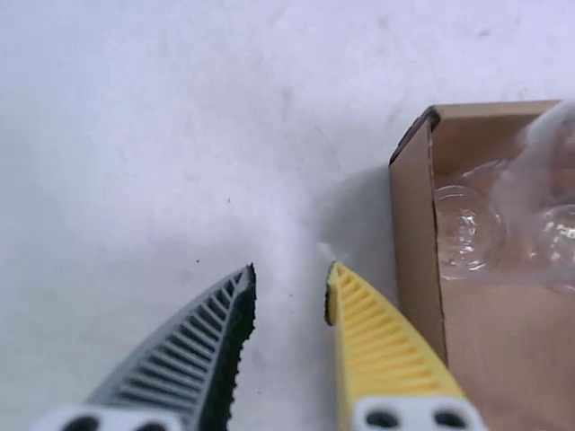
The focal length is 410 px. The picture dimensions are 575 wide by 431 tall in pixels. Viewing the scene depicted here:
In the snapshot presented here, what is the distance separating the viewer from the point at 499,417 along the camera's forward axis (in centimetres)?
14.4

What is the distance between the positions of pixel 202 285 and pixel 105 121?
7.3 cm

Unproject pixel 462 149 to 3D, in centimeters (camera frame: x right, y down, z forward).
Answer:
(5.9, -2.0, 13.3)

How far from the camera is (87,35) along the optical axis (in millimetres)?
163

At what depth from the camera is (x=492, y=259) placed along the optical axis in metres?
0.152

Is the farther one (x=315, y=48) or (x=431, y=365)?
(x=315, y=48)

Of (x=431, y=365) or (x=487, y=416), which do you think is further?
(x=487, y=416)

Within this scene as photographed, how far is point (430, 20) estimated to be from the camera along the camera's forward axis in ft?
0.558

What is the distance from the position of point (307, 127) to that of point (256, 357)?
8.9cm

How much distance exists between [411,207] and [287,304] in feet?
0.185

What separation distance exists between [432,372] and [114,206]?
12.0cm

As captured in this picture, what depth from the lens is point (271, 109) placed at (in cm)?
16.1

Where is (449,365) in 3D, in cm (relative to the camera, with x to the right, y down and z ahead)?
(6.1, 5.5, 14.6)

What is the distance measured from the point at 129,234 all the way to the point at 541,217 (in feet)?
0.506

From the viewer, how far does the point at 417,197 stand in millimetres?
123

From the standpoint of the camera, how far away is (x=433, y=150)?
13.2cm

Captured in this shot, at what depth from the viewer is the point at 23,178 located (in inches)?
6.04

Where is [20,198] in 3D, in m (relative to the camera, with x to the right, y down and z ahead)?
(-0.096, -0.005, 0.152)

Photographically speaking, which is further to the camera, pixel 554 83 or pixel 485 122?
pixel 554 83

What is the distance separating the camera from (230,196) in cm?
15.5

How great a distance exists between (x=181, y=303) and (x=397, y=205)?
86 mm
